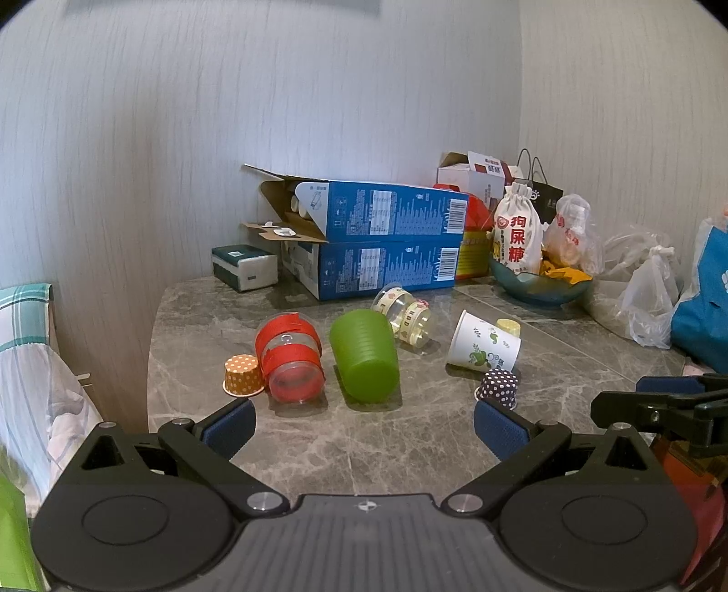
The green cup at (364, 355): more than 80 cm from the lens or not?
No
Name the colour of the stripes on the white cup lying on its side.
No stripes; it has a green plant print
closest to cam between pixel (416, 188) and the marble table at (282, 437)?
The marble table at (282, 437)
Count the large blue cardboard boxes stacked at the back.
Two boxes
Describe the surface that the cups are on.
The cups are on a grey tabletop with a marble-like pattern.
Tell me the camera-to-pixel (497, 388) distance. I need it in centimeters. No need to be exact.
33 cm
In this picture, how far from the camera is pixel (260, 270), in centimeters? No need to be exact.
61 cm
